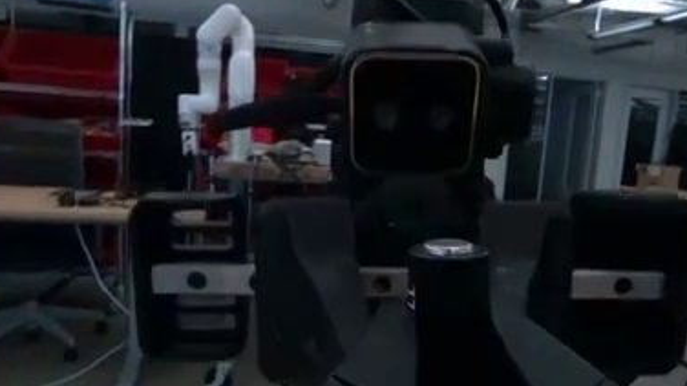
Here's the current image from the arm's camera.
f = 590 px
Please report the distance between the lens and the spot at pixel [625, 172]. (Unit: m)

5.14

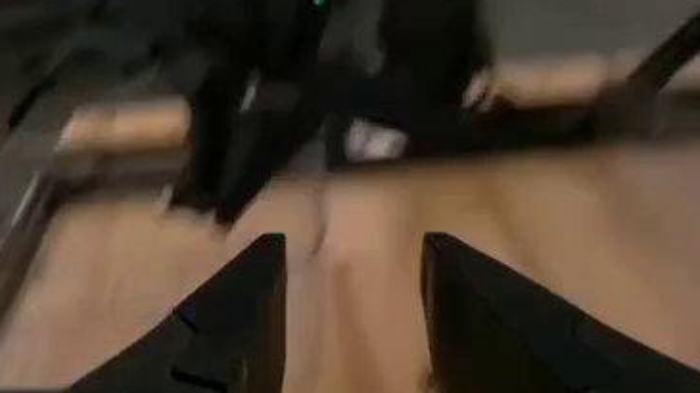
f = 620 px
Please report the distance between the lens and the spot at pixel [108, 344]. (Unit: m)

0.41

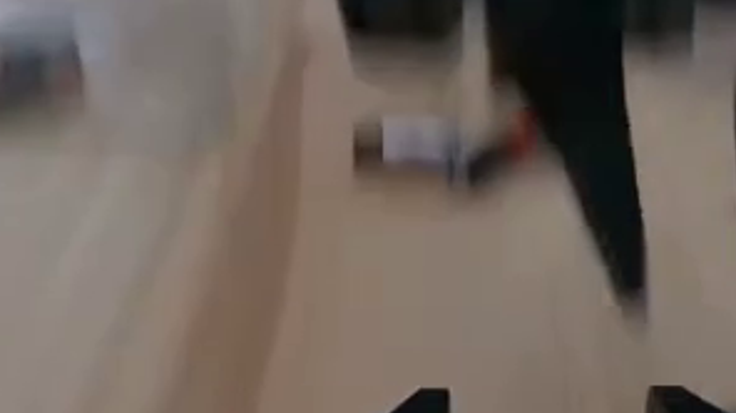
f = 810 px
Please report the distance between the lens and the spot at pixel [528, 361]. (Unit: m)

0.26

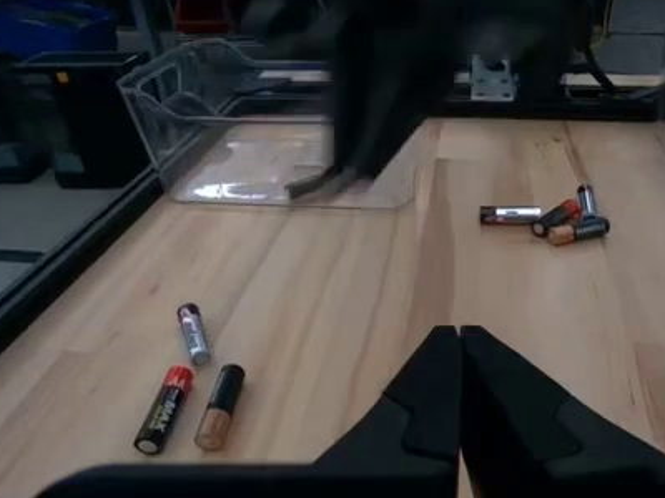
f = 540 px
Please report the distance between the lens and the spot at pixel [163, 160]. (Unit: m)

0.48

